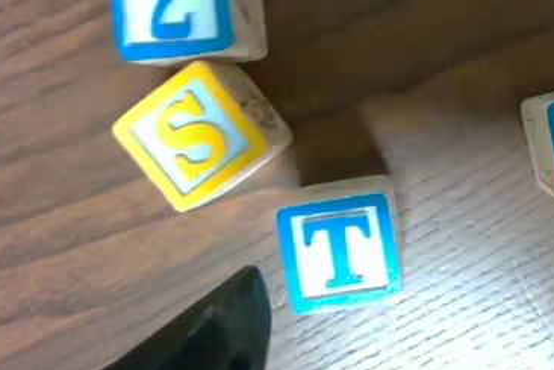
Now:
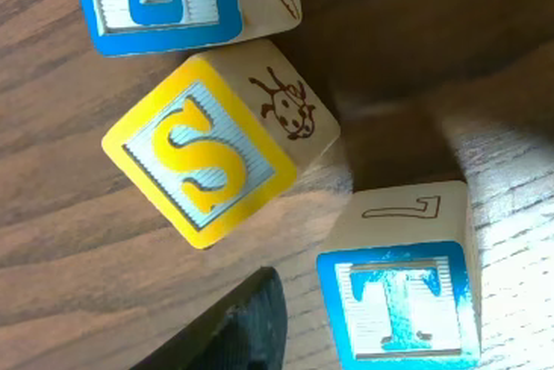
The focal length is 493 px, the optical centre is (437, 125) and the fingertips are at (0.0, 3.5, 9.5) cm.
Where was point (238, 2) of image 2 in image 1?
[232, 24]
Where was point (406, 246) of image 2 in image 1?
[345, 199]
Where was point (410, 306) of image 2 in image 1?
[348, 251]
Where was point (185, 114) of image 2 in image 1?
[184, 104]
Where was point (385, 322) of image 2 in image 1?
[329, 265]
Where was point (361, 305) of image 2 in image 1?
[310, 251]
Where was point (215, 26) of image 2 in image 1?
[214, 40]
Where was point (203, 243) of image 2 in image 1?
[186, 205]
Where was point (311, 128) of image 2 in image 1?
[274, 124]
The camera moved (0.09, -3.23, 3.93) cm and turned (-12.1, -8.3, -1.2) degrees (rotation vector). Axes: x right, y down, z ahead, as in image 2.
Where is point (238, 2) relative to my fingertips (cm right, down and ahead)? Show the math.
Match in image 1: (232, 24)
Lens distortion: small
With the camera's turn undone = (232, 24) rotated by (12.1, 8.3, 1.2) degrees = (304, -87)
Disparity in y = -87 − 2 = -89 px
Pixels from centre = -87 − 125 = -212 px
Depth = (focal length × move down − pixels from centre × move ahead) ÷ disparity = (493 × (-3.23) − (-212) × 3.93) ÷ (-89) = (-1592.39 − (-833.16)) ÷ (-89) = -759.23 ÷ (-89) = 8.5 cm
Right of the camera = (x − centre x) × depth ÷ focal length = (238 − 437) × 8.5 ÷ 493 = -3.4 cm
Down from the camera = (y − centre y) × depth ÷ focal length = (2 − 125) × 8.5 ÷ 493 = -2.1 cm
From the fingertips = (right, down, depth) − fingertips = (-3.4, -2.1, 8.5) − (0.0, 3.5, 9.5) = (-3.4, -5.6, -1.0) cm
Would the fingertips close on that exact spot? no
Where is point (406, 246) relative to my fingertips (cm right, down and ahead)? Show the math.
Match in image 1: (345, 199)
Lens distortion: small
With the camera's turn undone = (345, 199) rotated by (12.1, 8.3, 1.2) degrees = (418, 93)
Disparity in y = 93 − 246 = -153 px
Pixels from centre = 93 − 125 = -32 px
Depth = (focal length × move down − pixels from centre × move ahead) ÷ disparity = (493 × (-3.23) − (-32) × 3.93) ÷ (-153) = (-1592.39 − (-125.76)) ÷ (-153) = -1466.63 ÷ (-153) = 9.6 cm
Right of the camera = (x − centre x) × depth ÷ focal length = (406 − 437) × 9.6 ÷ 493 = -0.6 cm
Down from the camera = (y − centre y) × depth ÷ focal length = (246 − 125) × 9.6 ÷ 493 = 2.4 cm
From the fingertips = (right, down, depth) − fingertips = (-0.6, 2.4, 9.6) − (0.0, 3.5, 9.5) = (-0.6, -1.1, 0.1) cm
Would the fingertips close on that exact spot? maybe
